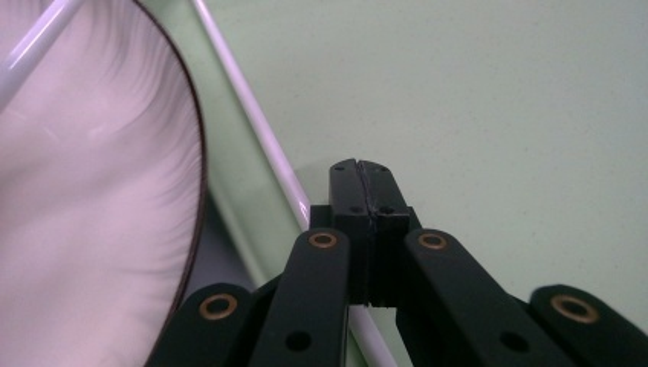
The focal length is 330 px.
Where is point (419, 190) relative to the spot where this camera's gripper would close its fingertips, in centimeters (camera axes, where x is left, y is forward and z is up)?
(-2.5, 1.1, -0.1)

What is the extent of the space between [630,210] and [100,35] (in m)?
0.207

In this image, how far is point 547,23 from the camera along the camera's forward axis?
167 mm

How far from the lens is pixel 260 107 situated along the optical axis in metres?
0.125

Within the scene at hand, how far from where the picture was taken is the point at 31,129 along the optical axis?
104 mm

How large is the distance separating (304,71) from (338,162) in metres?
0.046

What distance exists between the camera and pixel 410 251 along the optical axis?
0.230 feet

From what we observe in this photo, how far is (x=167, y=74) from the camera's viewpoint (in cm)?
9.6

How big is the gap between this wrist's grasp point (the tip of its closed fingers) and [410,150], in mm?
33

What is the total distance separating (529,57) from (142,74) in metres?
0.165

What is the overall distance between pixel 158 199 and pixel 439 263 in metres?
0.077

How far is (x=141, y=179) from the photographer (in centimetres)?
9.9

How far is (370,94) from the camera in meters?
0.135

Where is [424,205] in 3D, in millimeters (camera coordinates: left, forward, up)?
(-36, 121, -8)

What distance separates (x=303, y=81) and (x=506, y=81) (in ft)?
0.302

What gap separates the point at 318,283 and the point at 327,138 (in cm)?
7.4

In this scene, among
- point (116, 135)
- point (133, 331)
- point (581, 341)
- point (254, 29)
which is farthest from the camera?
point (254, 29)

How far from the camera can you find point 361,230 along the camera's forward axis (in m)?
0.078

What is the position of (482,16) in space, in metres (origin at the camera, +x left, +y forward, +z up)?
(-0.078, 0.162, 0.083)

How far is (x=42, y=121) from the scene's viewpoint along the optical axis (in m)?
0.105

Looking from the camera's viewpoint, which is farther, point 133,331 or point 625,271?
point 625,271

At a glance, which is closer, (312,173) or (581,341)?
(581,341)

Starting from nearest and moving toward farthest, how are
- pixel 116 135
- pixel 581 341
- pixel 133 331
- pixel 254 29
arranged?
pixel 581 341, pixel 133 331, pixel 116 135, pixel 254 29

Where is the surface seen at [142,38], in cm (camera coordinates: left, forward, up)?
(5.5, 10.0, 4.4)

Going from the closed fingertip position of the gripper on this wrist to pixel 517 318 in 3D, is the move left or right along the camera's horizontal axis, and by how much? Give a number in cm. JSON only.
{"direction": "right", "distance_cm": 2.0}

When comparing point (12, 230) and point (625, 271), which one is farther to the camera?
point (625, 271)

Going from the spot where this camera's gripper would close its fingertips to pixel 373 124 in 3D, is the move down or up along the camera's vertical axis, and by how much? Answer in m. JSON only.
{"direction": "up", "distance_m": 0.025}
